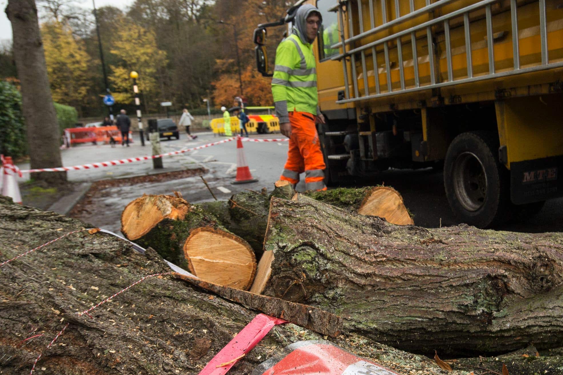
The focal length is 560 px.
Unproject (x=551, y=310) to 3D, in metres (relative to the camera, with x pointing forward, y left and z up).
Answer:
(2.23, -1.15, -0.52)

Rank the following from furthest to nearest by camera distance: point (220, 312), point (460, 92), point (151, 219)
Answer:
point (460, 92)
point (151, 219)
point (220, 312)

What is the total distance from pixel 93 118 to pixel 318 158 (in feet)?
185

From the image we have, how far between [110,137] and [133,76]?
392 inches

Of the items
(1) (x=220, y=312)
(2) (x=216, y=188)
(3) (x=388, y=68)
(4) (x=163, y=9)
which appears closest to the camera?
(1) (x=220, y=312)

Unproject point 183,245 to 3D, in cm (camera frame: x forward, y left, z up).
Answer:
(322, 54, -33)

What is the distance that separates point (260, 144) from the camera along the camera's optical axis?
21156mm

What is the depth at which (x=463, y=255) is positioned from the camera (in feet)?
8.10

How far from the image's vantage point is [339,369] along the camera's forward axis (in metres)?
1.60

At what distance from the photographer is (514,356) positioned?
6.64 feet

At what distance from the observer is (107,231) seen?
2792mm

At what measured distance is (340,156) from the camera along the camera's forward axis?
794 cm

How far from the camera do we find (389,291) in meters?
2.43

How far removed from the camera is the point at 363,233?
2.82 metres

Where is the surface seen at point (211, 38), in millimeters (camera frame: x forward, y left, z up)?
(49613, 5678, 12526)

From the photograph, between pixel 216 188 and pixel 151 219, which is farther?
pixel 216 188

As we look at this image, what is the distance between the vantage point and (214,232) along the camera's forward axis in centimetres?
322

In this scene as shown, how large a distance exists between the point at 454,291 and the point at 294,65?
4681 mm

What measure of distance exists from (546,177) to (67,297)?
3.88 m

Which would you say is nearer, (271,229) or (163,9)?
(271,229)

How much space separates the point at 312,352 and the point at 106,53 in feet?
201

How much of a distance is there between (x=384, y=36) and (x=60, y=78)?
49392 millimetres

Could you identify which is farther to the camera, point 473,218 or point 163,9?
point 163,9
